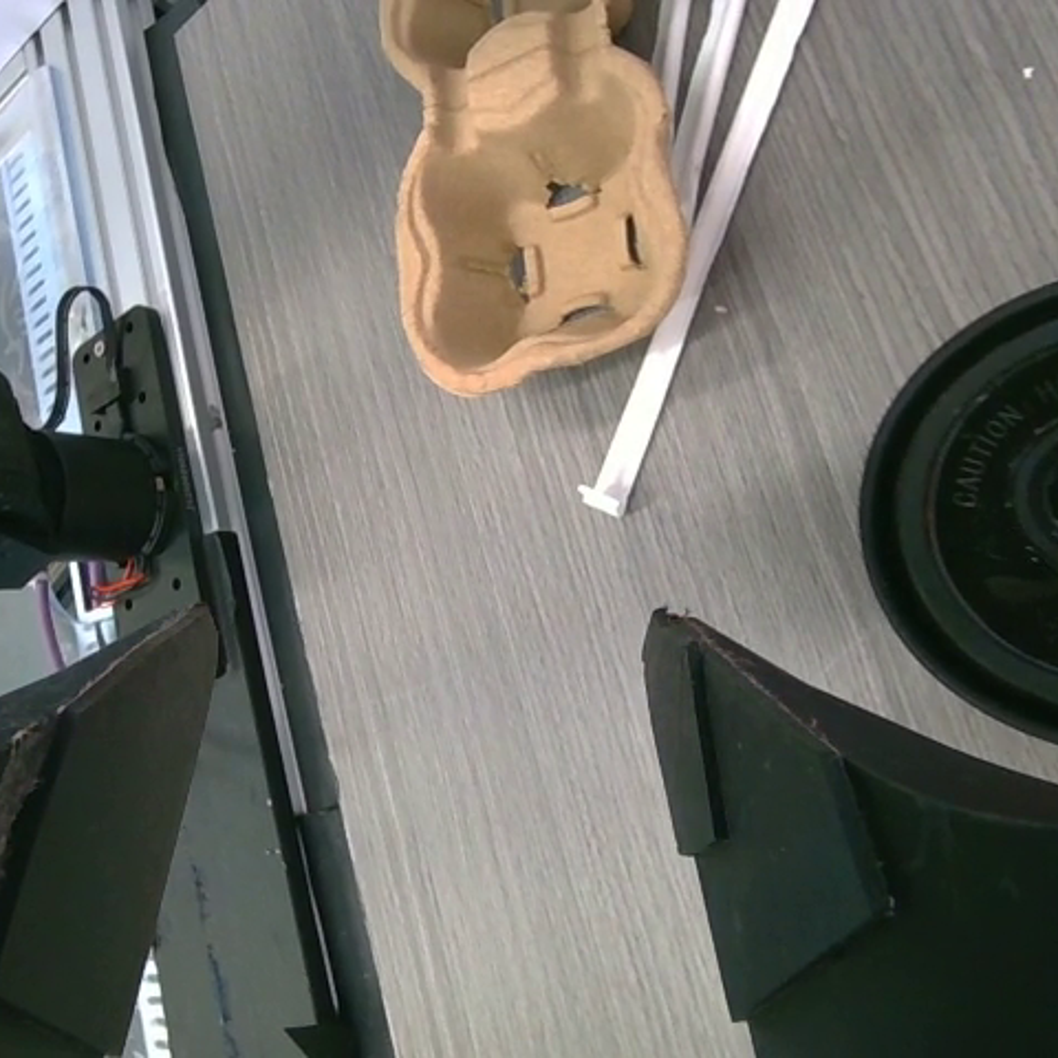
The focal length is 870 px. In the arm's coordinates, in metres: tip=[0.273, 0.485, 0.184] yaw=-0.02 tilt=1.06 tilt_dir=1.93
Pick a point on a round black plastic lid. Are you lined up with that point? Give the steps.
Round black plastic lid: at (1003, 505)
Where the gripper would land, going straight down: (708, 614)
Gap right in the picture: about 0.085 m
Gap up in the picture: about 0.024 m
Picture right, in the arm's axes = (cos(yaw), sin(yaw)) = (cos(-0.02), sin(-0.02)) = (1.000, -0.020)
Picture up, in the arm's axes = (-sin(yaw), cos(yaw)) = (0.020, 1.000)
Move = gap right * picture right + gap up * picture up = 0.085 * (1.000, -0.020) + 0.024 * (0.020, 1.000) = (0.085, 0.022) m
Goal = tip + move = (0.273, 0.485) + (0.085, 0.022) = (0.358, 0.507) m
Length of the move = sqrt(0.085^2 + 0.022^2) = 0.088 m
Lined up (within 0.02 m)? 0.088 >= 0.02, so no
